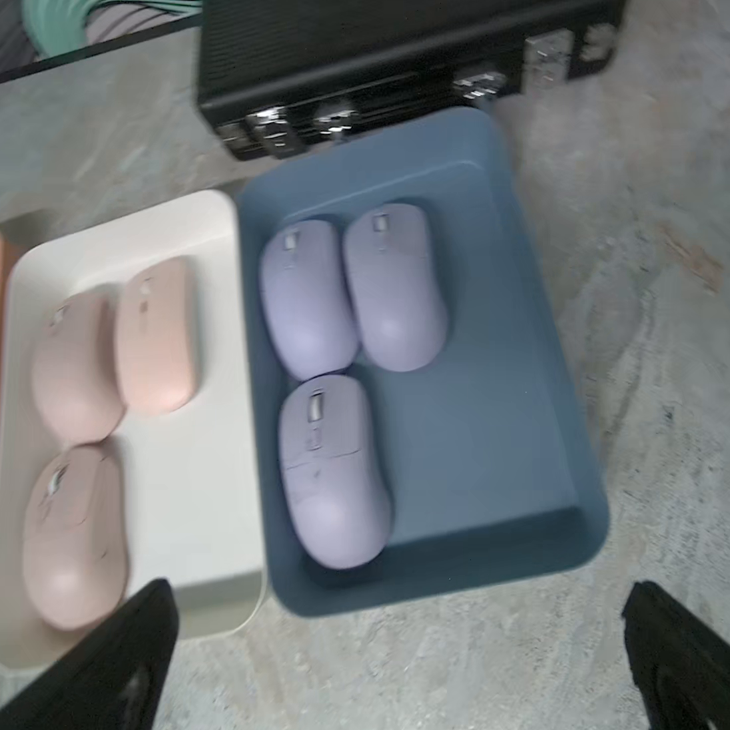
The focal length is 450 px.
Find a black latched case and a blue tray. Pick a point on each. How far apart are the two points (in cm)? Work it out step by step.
Black latched case: at (340, 44), depth ≈ 30.7 cm
Blue tray: at (487, 463), depth ≈ 27.9 cm
Difference across the image ≈ 27.7 cm
Depth difference = 30.7 - 27.9 = 2.8 cm
Straight-line distance = √(difference across the image² + depth difference²) = √(27.7² + 2.8²) = 27.8 cm
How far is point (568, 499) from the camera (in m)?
0.27
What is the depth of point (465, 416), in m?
0.29
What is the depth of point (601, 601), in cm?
25.1
